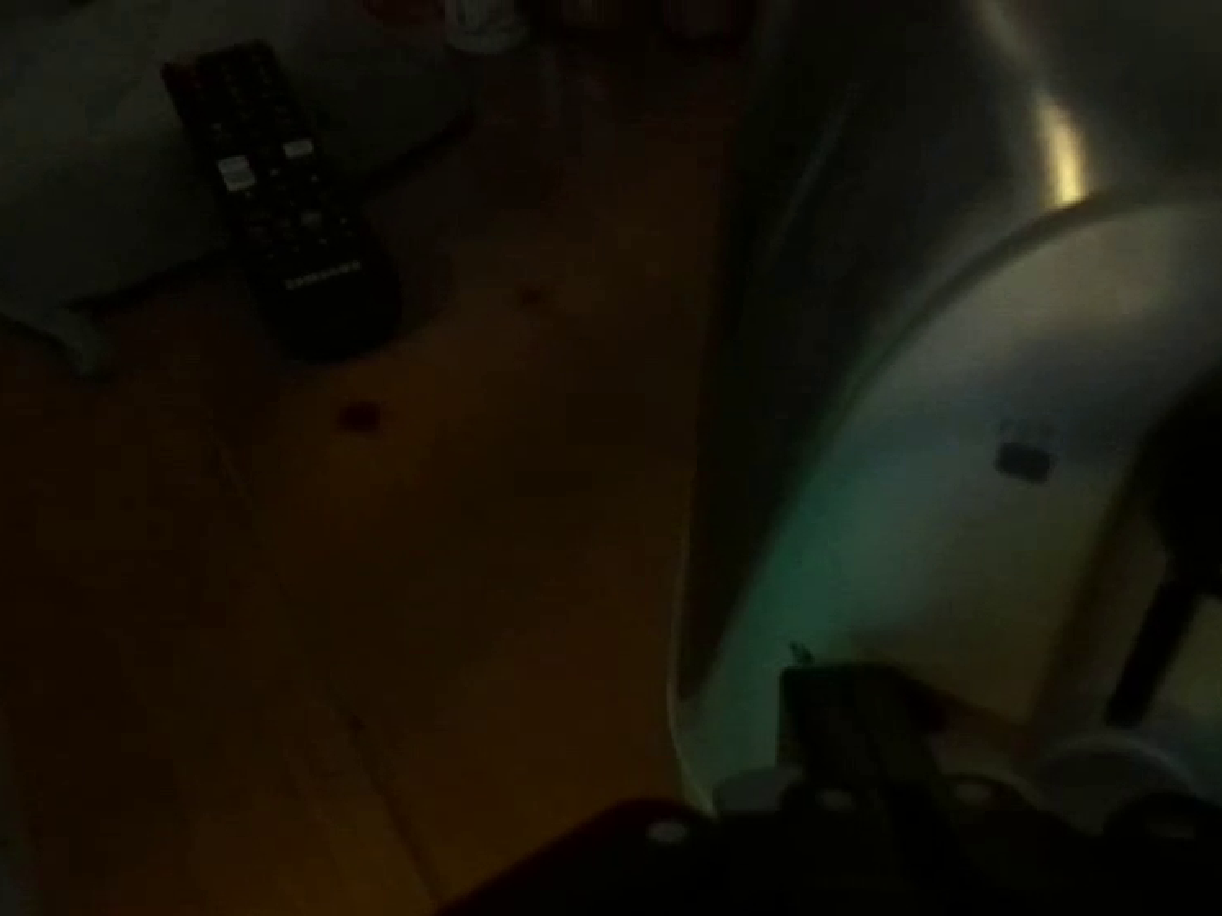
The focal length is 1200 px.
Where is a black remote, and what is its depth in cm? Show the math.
Pixel: (309, 251)
Edges: (229, 226), (334, 174)
Size in pixels = sqrt((334 - 229)^2 + (226 - 174)^2) = 117 px
True size: about 4.1 cm
Distance from the camera = focal length * true size / size in pixels = 1200 * 4.1 / 117 = 42.1 cm
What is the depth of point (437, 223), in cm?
43.7
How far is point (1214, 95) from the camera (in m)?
0.127
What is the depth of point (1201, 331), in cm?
12.5
